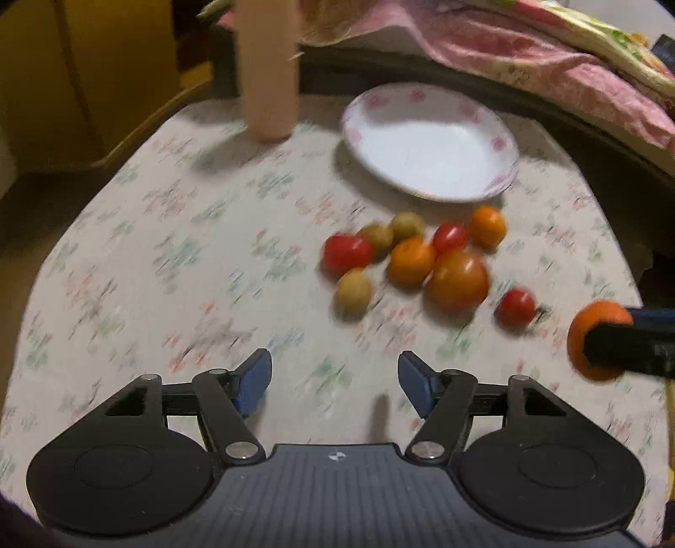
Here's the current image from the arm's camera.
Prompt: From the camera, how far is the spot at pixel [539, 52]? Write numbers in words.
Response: ten inches

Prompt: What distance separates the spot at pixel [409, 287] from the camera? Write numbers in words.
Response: nine inches

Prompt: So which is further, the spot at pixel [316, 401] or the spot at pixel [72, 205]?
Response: the spot at pixel [72, 205]

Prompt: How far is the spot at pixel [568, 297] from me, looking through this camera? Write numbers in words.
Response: nine inches

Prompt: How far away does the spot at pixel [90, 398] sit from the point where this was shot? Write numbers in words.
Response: six inches

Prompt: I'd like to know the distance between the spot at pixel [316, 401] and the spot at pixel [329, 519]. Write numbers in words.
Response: six inches

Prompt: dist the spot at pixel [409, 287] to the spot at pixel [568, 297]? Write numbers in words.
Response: six inches

